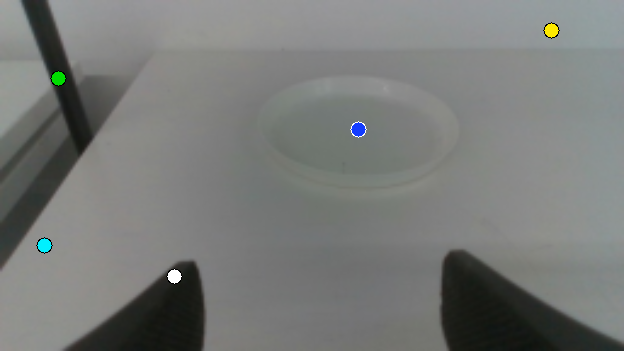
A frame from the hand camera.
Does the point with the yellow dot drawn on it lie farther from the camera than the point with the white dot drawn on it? Yes
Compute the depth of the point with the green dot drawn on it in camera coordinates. About 0.379 metres
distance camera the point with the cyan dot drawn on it About 0.305 metres
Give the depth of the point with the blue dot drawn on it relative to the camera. About 0.426 metres
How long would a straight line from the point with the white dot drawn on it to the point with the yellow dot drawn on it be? About 0.622 metres
